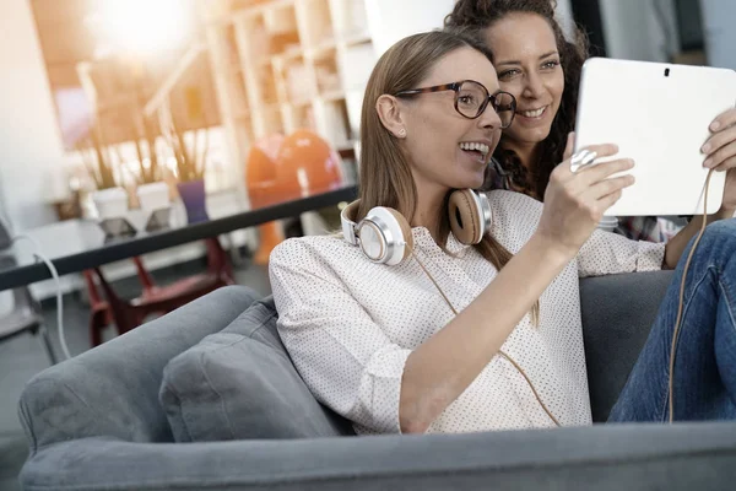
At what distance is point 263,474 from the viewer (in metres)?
0.73

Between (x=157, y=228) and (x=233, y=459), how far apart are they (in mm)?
1876

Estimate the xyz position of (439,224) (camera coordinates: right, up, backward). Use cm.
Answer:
(12, 4, -139)

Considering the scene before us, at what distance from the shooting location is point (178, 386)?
913 millimetres

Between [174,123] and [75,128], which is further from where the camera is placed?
[75,128]

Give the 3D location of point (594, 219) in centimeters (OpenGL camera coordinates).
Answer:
(27, 3, -96)

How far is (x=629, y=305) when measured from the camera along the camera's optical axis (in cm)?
139

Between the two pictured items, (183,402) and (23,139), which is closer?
(183,402)

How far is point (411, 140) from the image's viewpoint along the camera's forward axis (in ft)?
4.42

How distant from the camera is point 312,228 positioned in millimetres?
6211

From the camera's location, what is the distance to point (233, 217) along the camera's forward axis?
2.52m

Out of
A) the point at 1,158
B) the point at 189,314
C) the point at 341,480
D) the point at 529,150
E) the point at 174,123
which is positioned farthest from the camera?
the point at 1,158

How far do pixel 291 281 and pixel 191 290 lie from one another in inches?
76.9

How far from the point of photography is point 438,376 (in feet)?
3.19

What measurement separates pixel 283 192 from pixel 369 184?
1750 millimetres

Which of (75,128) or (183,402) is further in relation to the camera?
(75,128)

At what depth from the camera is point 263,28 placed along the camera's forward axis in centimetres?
649

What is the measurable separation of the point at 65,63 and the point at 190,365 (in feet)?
20.9

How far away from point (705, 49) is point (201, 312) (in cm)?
626

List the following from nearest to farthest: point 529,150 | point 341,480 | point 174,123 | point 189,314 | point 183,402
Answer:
point 341,480 → point 183,402 → point 189,314 → point 529,150 → point 174,123

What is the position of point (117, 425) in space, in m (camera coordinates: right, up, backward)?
(-0.30, -0.21, -0.95)

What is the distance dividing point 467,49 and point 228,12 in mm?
5836

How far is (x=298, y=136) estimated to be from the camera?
313cm
